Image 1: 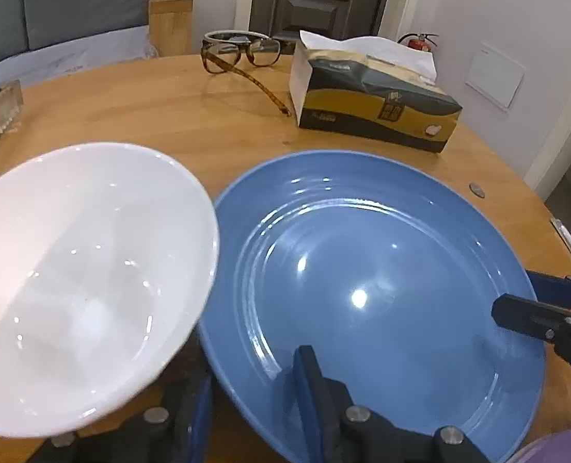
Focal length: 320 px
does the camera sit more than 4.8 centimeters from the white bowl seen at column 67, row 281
yep
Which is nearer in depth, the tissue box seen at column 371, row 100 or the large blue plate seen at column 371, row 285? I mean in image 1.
the large blue plate
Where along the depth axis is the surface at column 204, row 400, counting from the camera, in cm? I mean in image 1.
~8.1 centimeters
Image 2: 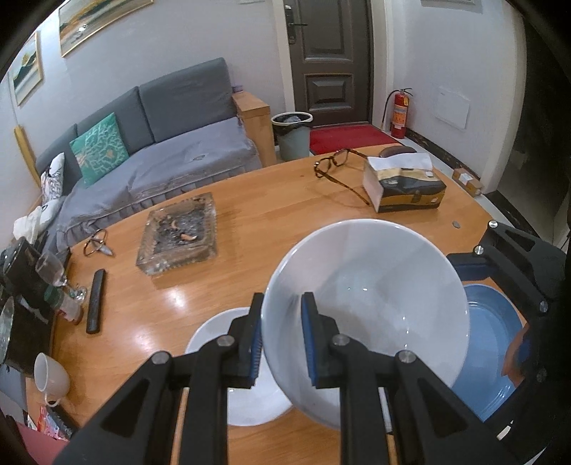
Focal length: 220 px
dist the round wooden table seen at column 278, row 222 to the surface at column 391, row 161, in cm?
~25.6 centimeters
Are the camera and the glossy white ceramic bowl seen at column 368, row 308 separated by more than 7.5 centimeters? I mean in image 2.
yep
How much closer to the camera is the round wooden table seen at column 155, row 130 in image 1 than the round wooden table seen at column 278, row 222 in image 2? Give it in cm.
15.8 centimeters
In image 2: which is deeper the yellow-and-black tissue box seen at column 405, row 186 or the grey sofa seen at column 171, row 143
the grey sofa
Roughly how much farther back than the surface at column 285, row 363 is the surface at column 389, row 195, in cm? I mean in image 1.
~8.2 centimeters
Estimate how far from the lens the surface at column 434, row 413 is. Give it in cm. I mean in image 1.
~11.8 centimeters
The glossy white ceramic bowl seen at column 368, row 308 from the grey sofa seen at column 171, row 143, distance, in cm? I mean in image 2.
~139.6 centimeters
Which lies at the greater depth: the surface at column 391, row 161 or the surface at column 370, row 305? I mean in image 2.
the surface at column 391, row 161
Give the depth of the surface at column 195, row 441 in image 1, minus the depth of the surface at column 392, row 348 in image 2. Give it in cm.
-6.5 centimeters
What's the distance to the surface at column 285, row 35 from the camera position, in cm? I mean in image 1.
~167.7 centimeters
